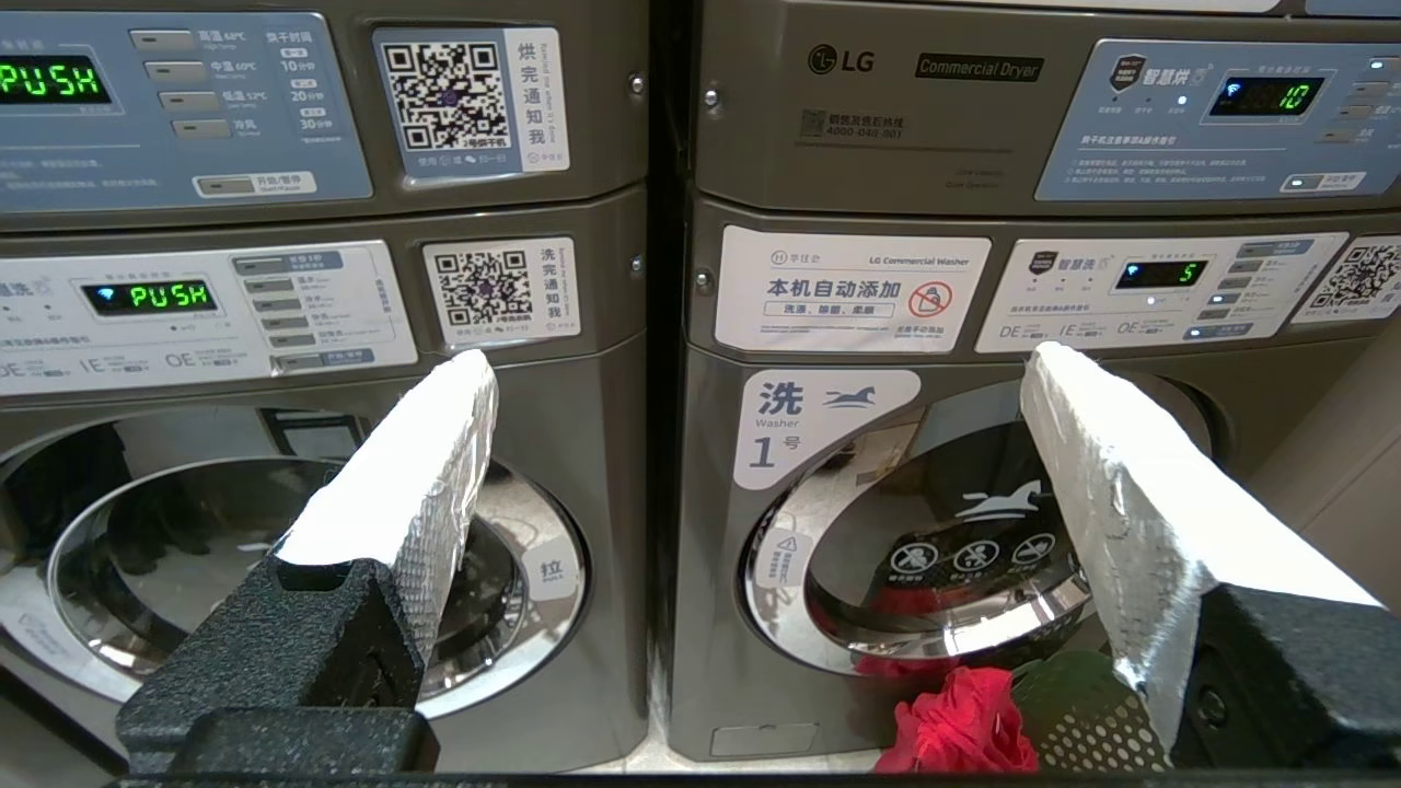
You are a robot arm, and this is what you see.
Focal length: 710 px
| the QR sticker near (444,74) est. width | 0.062 m |
